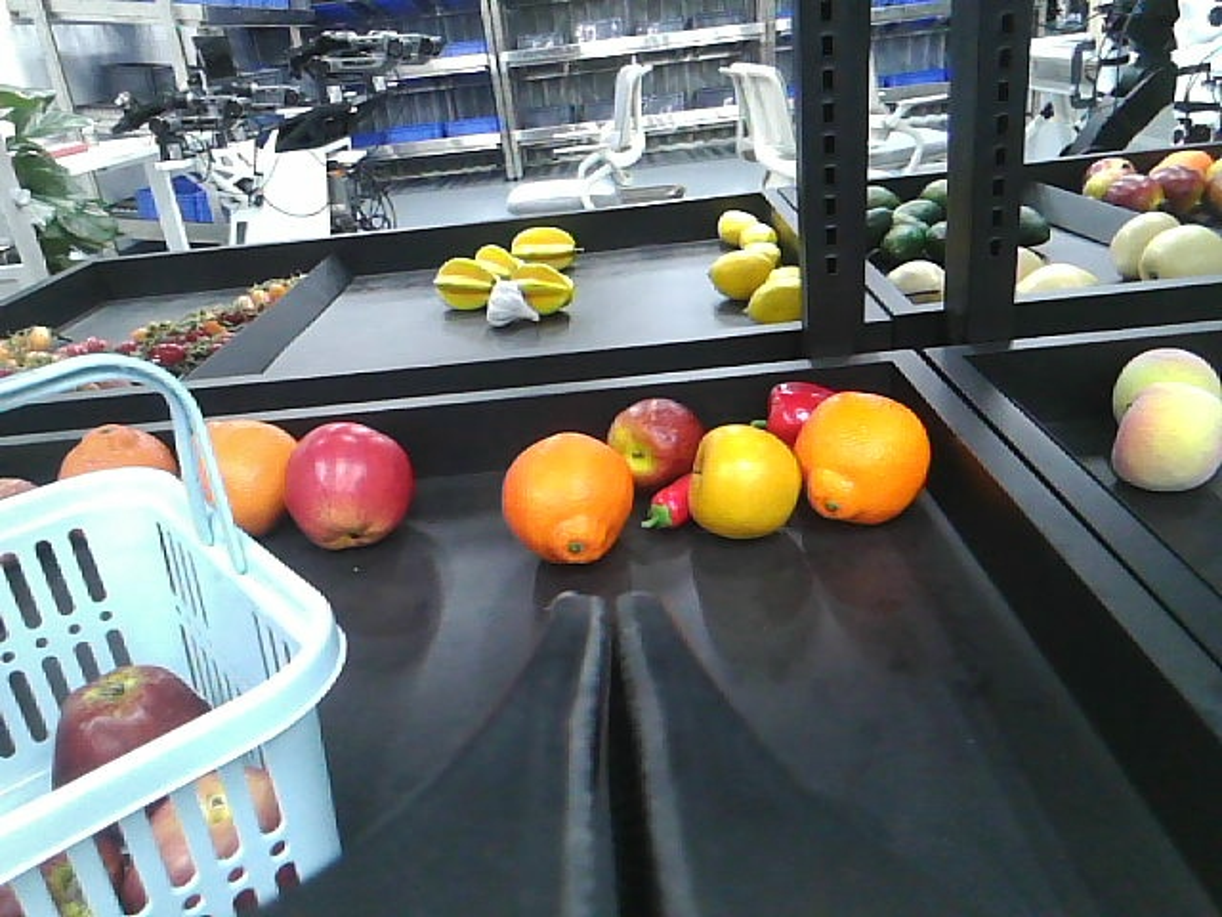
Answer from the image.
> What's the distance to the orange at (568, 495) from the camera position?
64.3 centimetres
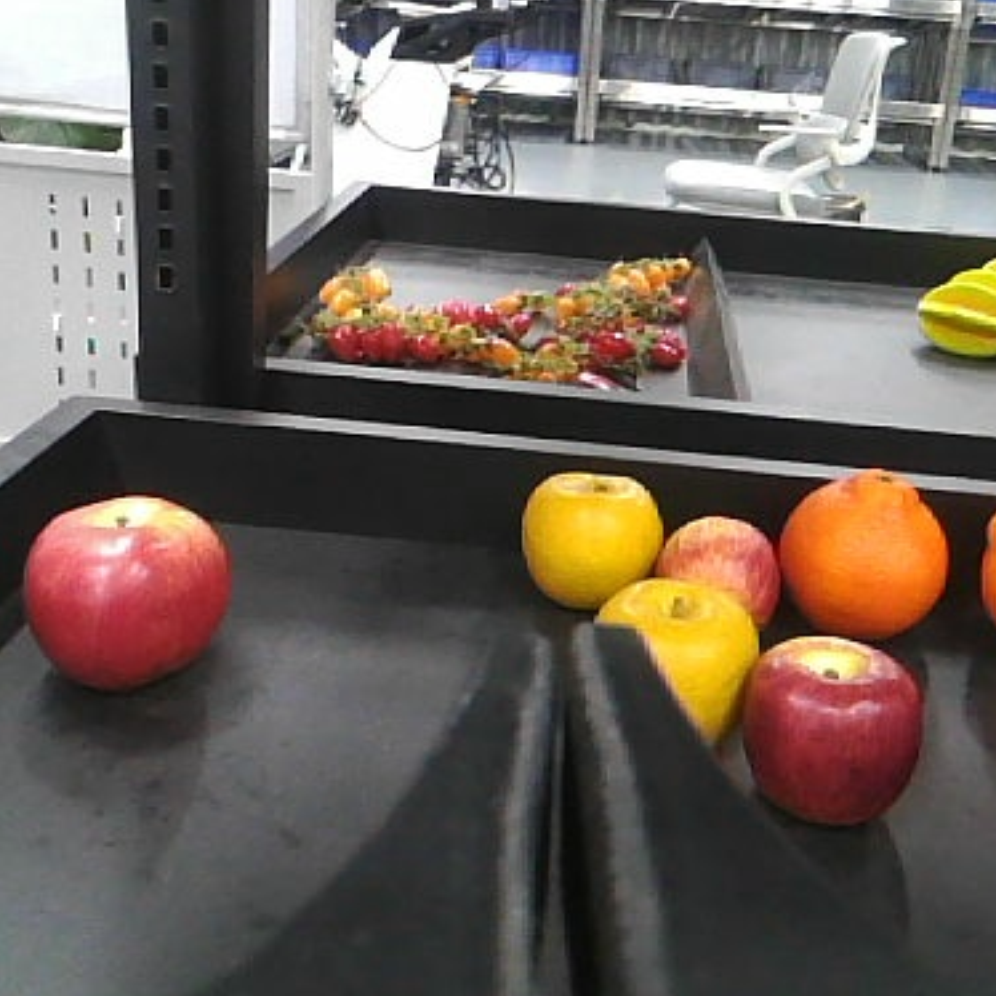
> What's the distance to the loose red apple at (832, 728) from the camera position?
56.5 centimetres
